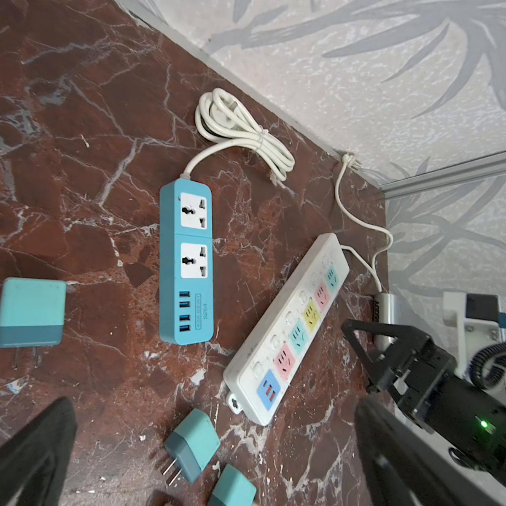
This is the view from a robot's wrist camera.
With respect to the blue power strip seen at 187,230, the fingertips show up on the right side of the frame.
In this shot, the vertical image direction of the teal plug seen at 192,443 with respect to the white square power strip seen at 262,367 is down.
In this shot, the vertical image direction of the white square power strip seen at 262,367 with respect to the blue power strip seen at 187,230 is down.
to line up with the gripper, the teal plug should go in the frame to the right.
